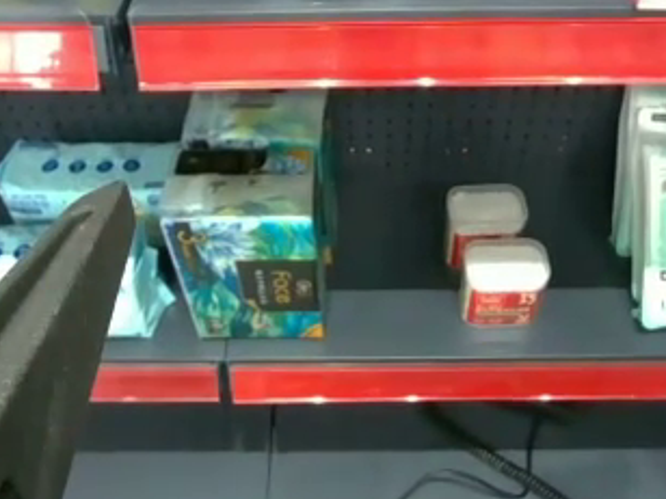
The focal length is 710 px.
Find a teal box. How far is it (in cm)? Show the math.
Pixel: (238, 227)
Opposite edges: (171, 257), (318, 257)
Span in pixels = 318 - 171 = 147 px
Physical span ≈ 13.0 cm
Depth = focal length · physical span / span in pixels = 710 · 13.0 / 147 = 62.8 cm
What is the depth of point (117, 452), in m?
1.005
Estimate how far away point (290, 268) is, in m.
0.638
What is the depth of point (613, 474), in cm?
100.6
